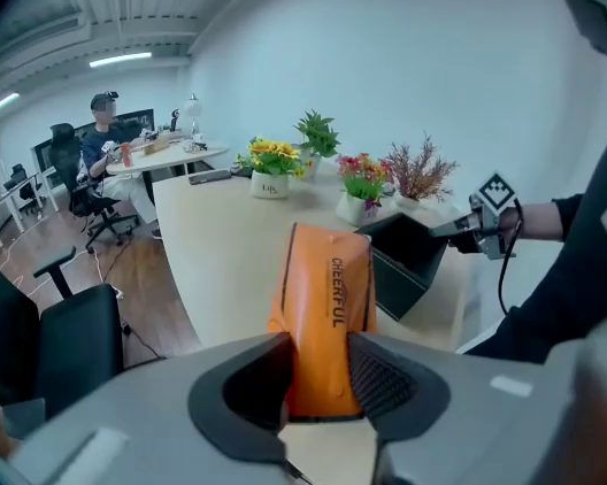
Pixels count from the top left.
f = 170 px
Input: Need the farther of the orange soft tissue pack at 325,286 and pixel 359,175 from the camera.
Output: pixel 359,175
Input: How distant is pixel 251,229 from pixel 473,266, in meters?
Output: 0.662
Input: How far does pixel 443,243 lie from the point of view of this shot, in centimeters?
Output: 29.6
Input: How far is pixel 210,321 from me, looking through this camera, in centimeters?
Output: 21.3
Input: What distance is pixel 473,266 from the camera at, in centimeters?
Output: 39.9
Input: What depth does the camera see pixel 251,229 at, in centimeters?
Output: 40.1
